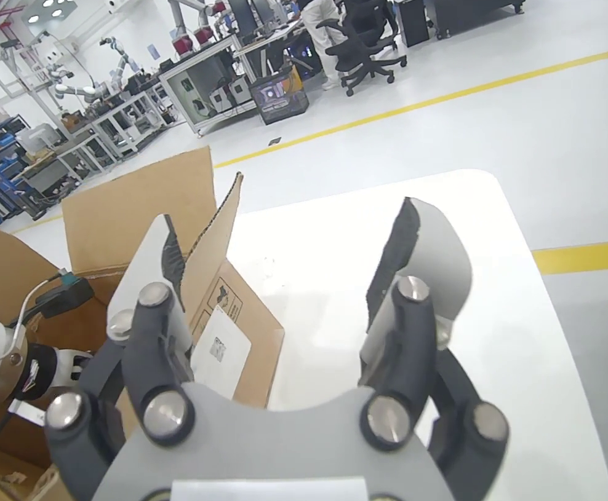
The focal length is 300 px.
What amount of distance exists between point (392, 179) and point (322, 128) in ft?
3.669

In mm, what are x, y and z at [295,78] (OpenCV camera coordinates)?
(-95, -1700, 2740)

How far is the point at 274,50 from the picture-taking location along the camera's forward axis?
9.449ft

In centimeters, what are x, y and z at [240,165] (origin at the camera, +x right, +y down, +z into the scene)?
(-58.3, -76.0, 258.2)

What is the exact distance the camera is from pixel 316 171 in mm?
2009

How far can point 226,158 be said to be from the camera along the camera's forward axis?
2.830m

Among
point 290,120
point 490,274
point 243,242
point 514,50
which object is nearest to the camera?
point 490,274

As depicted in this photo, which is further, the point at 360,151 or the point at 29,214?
the point at 29,214

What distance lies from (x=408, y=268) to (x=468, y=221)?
38.7 centimetres

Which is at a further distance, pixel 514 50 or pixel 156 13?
pixel 156 13

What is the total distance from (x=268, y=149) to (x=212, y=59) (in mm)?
1647

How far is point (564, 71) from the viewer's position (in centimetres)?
169.2

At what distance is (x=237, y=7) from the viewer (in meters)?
2.626

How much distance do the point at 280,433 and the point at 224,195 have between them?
235.8 cm

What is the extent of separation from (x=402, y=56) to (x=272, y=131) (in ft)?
4.622

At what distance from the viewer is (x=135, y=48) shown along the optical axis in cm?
486.8

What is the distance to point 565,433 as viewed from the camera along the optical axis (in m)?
0.241

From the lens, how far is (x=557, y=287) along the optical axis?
946 mm

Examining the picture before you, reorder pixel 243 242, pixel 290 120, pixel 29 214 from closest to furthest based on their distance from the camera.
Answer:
1. pixel 243 242
2. pixel 290 120
3. pixel 29 214

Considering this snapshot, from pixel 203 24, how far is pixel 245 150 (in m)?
1.936

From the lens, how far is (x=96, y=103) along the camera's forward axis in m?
4.206

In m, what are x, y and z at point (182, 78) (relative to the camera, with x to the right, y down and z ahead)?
(-1.447, -2.016, 3.176)

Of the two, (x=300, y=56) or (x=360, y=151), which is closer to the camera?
(x=360, y=151)
